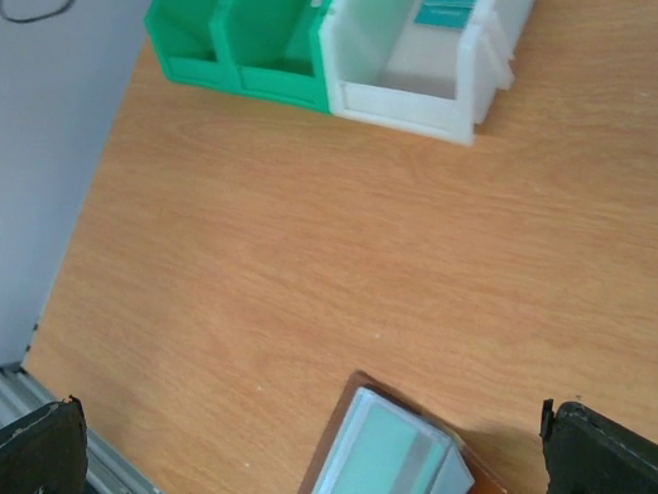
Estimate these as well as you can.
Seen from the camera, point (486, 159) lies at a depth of 351 mm.
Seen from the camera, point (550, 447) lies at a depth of 93 mm.
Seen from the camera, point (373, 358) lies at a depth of 360 mm.
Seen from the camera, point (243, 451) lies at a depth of 400 mm.
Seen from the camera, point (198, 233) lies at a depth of 492 mm.
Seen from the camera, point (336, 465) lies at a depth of 339 mm.
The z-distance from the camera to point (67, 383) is 549 mm.
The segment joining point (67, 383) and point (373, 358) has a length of 388 mm.
